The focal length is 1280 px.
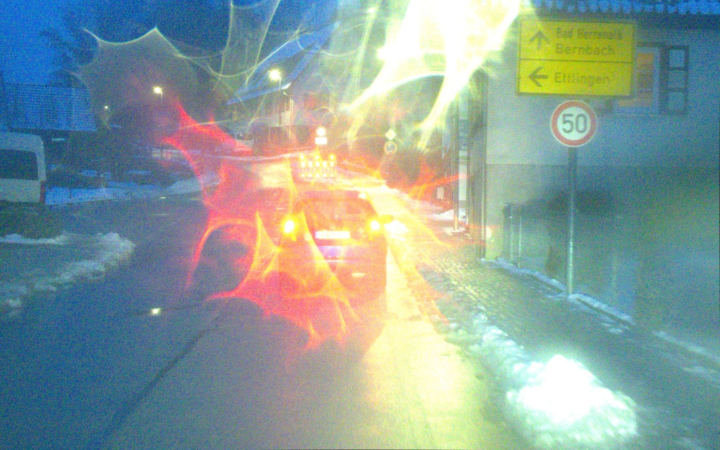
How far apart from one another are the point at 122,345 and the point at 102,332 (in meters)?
0.92

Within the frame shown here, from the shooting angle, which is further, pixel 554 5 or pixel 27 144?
pixel 27 144

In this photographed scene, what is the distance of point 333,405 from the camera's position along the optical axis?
30.4ft

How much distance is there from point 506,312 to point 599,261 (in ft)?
6.50

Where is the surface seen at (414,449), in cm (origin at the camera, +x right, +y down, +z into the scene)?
(34, 137, 773)

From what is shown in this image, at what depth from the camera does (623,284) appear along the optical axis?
47.6ft

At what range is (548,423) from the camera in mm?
8057

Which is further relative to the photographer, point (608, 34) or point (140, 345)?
point (608, 34)

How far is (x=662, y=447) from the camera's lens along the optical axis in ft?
24.0

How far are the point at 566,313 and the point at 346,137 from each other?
5734cm

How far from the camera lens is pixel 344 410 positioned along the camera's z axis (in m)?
9.00

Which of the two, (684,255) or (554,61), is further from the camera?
(554,61)

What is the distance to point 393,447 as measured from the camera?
7735 millimetres

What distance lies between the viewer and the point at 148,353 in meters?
12.1

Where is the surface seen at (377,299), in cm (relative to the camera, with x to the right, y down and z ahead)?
(28, 113, 1861)

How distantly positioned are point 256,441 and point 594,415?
2.07m

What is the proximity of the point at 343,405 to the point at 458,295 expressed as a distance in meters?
7.71

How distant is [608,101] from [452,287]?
12.4 feet

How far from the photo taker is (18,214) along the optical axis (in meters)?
28.1

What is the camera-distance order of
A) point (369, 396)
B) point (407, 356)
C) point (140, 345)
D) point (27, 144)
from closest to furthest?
point (369, 396) < point (407, 356) < point (140, 345) < point (27, 144)

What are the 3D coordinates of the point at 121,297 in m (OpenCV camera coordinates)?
(-3.23, 1.05, 17.59)

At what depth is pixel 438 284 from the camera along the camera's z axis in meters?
19.5

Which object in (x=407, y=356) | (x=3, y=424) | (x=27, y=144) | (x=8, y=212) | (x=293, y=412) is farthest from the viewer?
(x=27, y=144)
